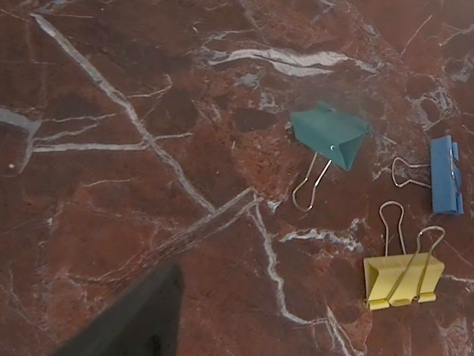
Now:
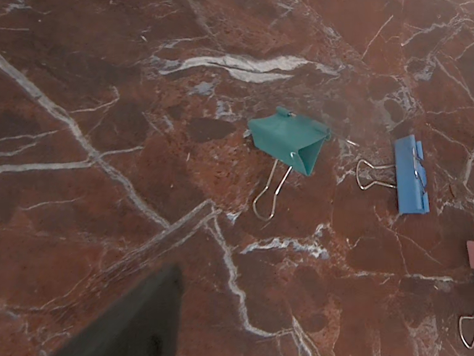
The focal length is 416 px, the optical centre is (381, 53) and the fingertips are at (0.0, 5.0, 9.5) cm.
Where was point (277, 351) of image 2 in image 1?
[312, 339]
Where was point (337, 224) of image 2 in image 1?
[372, 219]
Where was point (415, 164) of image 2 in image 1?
[451, 165]
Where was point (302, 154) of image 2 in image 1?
[342, 148]
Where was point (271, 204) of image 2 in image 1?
[310, 196]
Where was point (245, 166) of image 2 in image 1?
[286, 157]
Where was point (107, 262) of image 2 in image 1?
[158, 240]
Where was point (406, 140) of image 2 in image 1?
[442, 141]
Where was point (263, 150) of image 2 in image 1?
[304, 142]
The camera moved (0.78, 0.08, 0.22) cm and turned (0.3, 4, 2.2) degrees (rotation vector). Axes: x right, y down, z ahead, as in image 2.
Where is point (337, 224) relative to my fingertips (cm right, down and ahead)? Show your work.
In image 1: (372, 219)
Lens distortion: small
With the camera's turn undone = (372, 219) rotated by (-0.3, -4, -2.2) degrees = (349, 223)
Shift in x = 349 - 337 = 12 px
Pixels from centre = 349 - 381 = -32 px
Depth = (focal length * move right - pixels from centre * move ahead) / shift = (416 * 0.78 - (-32) * 0.22) / 12 = (324.48 - (-7.04)) / 12 = 331.52 / 12 = 27.6 cm
Right of the camera: about -3.0 cm
Down from the camera: about 10.6 cm
Offset = (right, down, depth) - fingertips = (-3.0, 10.6, 27.6) - (0.0, 5.0, 9.5) = (-3.0, 5.6, 18.1) cm
Would the fingertips close on that exact spot? no
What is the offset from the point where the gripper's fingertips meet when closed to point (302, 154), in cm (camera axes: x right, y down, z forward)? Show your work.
In image 1: (342, 148)
Lens distortion: small
With the camera's turn undone = (342, 148) rotated by (-0.3, -4, -2.2) degrees = (316, 153)
Shift in x = 316 - 302 = 14 px
Pixels from centre = 316 - 381 = -65 px
Depth = (focal length * move right - pixels from centre * move ahead) / shift = (416 * 0.78 - (-65) * 0.22) / 14 = (324.48 - (-14.3)) / 14 = 338.78 / 14 = 24.2 cm
Right of the camera: about -4.6 cm
Down from the camera: about 5.4 cm
Offset = (right, down, depth) - fingertips = (-4.6, 5.4, 24.2) - (0.0, 5.0, 9.5) = (-4.6, 0.4, 14.7) cm
Would the fingertips close on that exact spot? no
